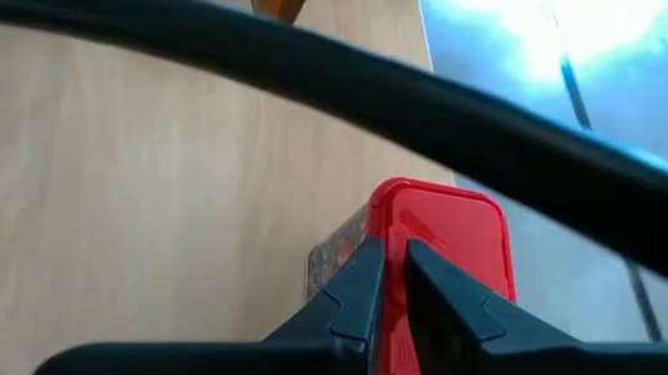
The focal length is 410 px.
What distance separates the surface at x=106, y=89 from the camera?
~0.180 metres

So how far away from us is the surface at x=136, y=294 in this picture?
~0.157 metres

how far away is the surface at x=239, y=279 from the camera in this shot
~0.170 metres

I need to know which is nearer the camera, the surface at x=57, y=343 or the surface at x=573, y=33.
the surface at x=57, y=343

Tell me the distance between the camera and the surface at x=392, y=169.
~0.212 metres

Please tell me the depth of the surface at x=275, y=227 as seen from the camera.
~0.182 metres

